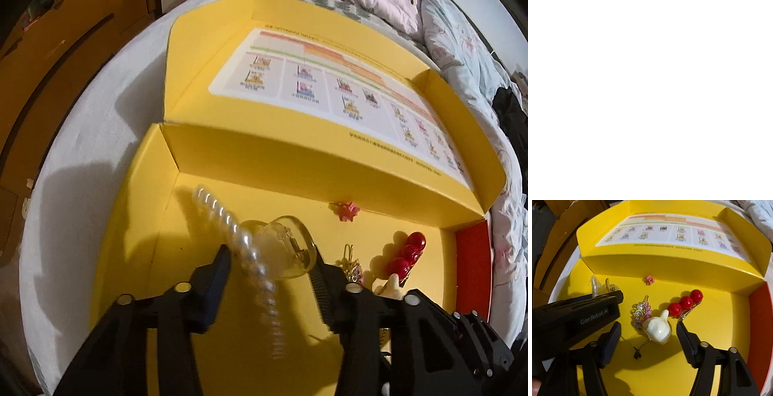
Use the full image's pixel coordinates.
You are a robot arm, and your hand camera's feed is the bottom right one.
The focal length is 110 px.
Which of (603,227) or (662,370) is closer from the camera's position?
(662,370)

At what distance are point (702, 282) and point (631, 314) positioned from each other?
115mm

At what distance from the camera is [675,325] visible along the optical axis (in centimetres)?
13.7

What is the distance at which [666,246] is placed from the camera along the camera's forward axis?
13.4 cm

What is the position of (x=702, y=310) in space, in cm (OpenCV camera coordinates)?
(7.1, 1.7, 13.9)

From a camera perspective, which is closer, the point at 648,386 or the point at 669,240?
the point at 648,386

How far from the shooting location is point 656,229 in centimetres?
16.6

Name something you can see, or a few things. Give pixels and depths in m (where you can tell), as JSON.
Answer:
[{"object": "small pink flower", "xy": [649, 279], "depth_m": 0.161}, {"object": "red three-ball clip", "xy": [685, 303], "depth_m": 0.131}, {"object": "orange-red side wall", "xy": [760, 323]}, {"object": "spring", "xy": [637, 354], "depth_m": 0.124}, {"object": "yellow box floor", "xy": [720, 332], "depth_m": 0.121}, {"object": "white shell-shaped ornament", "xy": [659, 329], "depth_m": 0.105}]

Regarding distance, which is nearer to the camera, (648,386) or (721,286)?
(648,386)

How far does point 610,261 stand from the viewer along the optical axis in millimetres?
158

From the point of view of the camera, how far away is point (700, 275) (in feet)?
0.446

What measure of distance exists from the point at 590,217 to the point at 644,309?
3.809 ft

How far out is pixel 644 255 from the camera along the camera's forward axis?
133mm

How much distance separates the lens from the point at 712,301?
142 millimetres

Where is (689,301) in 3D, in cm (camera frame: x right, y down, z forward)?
(4.7, 0.5, 13.0)

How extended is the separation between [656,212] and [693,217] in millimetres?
111

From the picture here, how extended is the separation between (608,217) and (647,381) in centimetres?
32.7

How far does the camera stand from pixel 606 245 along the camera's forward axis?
0.161 m
